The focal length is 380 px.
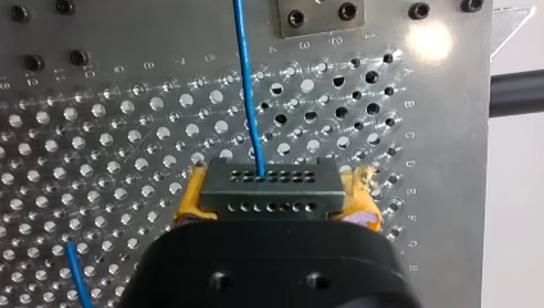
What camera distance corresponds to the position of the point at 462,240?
10.85 inches

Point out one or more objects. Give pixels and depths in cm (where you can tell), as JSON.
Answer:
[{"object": "blue cable", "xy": [246, 90]}, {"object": "black connector", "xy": [267, 189], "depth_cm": 11.6}]

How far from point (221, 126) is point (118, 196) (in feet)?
0.31

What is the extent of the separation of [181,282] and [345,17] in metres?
0.20

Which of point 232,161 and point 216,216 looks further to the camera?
point 232,161

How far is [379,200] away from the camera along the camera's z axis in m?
0.27

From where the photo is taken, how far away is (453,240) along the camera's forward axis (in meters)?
0.28

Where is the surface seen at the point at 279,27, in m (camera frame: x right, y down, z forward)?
(0.005, -0.081, 0.239)

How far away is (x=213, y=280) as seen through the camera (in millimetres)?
73

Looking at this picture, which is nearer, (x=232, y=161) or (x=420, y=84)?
(x=420, y=84)

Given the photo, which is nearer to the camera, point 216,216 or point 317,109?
point 216,216

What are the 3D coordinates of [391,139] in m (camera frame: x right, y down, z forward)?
(0.081, -0.013, 0.256)

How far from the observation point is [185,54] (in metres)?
0.25

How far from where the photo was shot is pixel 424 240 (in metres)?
0.28

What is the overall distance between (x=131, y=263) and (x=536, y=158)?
31.6 centimetres

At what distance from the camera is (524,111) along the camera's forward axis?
0.900ft

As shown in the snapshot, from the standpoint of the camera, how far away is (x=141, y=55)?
0.813ft

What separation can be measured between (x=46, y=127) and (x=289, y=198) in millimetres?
223
